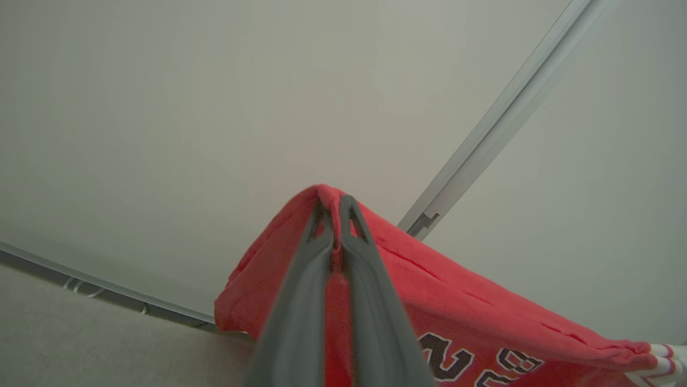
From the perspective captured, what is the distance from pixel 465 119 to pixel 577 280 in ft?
1.577

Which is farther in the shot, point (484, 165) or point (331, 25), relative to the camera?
point (484, 165)

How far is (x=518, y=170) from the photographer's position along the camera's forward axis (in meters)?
0.471

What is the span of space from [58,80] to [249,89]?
0.828 ft

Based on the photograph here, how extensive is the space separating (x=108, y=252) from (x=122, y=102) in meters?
0.245

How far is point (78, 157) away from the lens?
0.368 meters

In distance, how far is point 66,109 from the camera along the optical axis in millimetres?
346

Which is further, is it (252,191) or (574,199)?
(574,199)

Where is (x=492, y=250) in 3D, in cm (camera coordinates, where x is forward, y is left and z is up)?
(52.0, -29.9, -12.7)

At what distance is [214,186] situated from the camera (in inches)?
16.04

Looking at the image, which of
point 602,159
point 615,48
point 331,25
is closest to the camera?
point 331,25

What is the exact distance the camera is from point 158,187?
0.397 m

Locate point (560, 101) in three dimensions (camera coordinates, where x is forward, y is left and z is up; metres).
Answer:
(0.439, -0.373, 0.145)

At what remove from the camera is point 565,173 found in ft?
1.588

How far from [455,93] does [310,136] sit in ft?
0.779

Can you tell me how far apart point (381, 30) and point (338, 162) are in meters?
0.199

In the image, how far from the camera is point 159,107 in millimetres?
362

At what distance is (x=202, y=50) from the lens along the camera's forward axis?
13.70 inches

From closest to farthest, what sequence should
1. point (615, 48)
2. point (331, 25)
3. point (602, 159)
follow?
point (331, 25) → point (615, 48) → point (602, 159)

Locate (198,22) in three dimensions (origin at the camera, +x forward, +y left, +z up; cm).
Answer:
(33.7, 18.7, 21.4)

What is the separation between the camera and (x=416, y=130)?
0.425 metres

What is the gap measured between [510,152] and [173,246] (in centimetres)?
59.5

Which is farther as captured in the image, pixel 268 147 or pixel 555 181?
pixel 555 181
